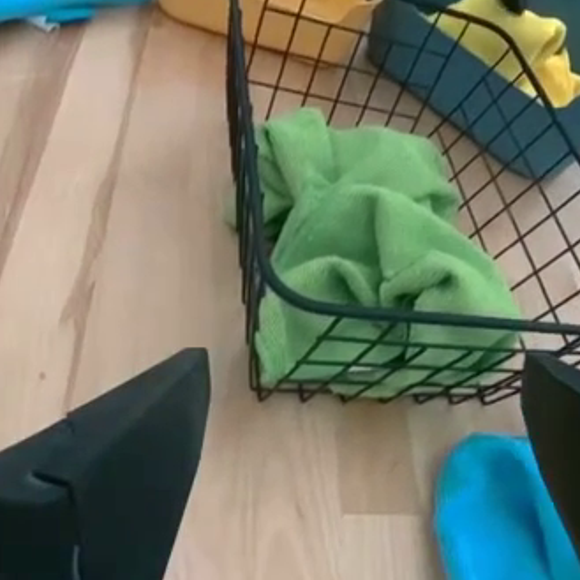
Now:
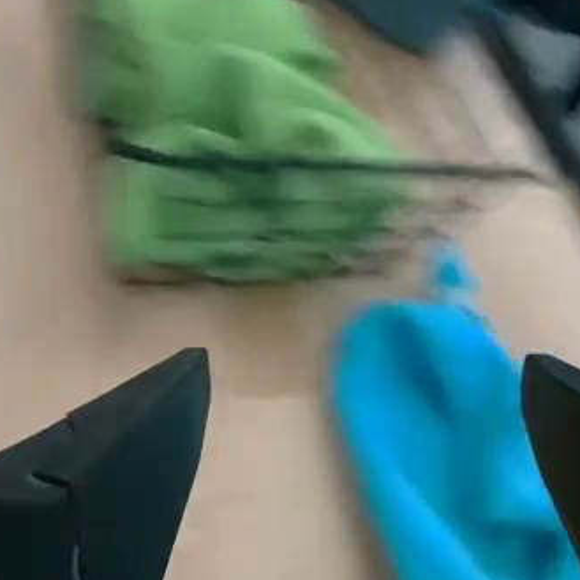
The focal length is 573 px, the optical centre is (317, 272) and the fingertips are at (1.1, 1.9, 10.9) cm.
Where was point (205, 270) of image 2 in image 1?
[331, 393]
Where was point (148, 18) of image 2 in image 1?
[300, 155]
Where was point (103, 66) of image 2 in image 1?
[261, 193]
